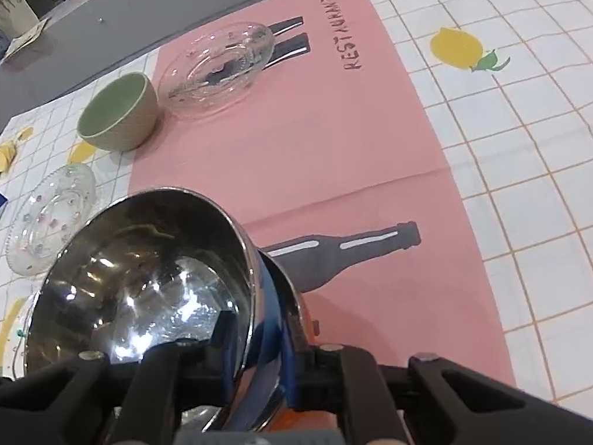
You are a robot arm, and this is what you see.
**Let's figure out how wide the green bowl at pixel (132, 125) is.
[a] 8.6 cm [b] 16.8 cm [c] 23.6 cm [d] 12.0 cm**
a

